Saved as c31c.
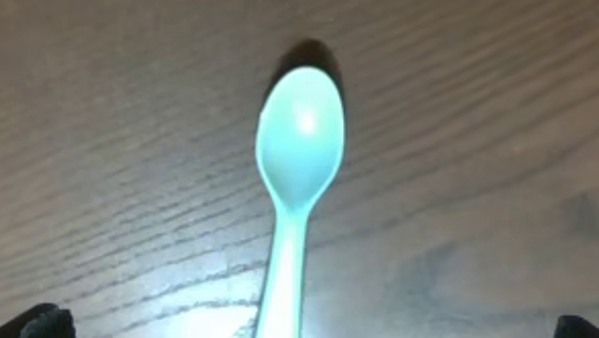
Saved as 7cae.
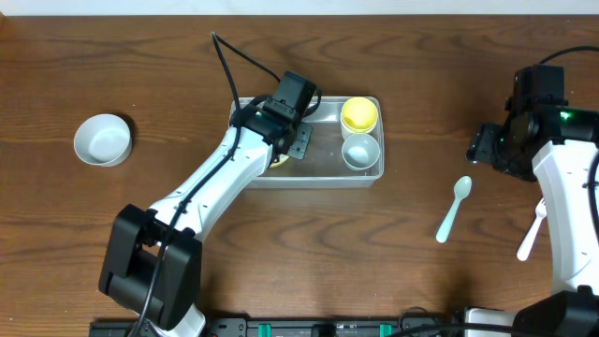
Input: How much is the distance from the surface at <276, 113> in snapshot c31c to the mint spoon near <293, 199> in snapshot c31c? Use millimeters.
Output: 33 millimetres
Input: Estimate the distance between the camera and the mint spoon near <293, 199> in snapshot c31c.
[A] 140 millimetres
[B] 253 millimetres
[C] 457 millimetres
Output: B
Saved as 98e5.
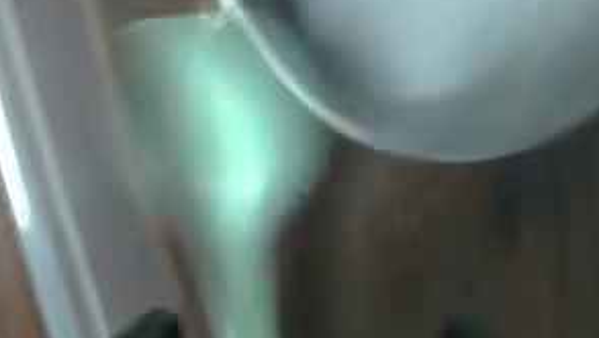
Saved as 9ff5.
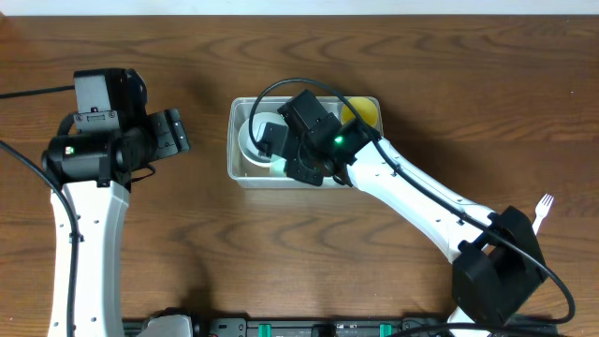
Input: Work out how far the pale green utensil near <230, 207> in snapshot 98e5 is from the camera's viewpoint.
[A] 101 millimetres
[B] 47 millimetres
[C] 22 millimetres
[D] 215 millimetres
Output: D
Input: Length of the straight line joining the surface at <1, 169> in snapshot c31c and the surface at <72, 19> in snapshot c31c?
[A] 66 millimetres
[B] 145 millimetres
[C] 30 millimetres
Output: A
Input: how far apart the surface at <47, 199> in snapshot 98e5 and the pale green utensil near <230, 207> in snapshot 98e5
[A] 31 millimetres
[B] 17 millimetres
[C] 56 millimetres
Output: C
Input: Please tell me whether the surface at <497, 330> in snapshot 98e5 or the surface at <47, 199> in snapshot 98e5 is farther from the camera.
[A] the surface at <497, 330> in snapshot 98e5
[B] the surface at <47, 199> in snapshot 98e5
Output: A
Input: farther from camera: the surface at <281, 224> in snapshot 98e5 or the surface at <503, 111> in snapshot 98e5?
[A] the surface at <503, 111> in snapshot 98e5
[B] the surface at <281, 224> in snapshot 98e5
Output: B
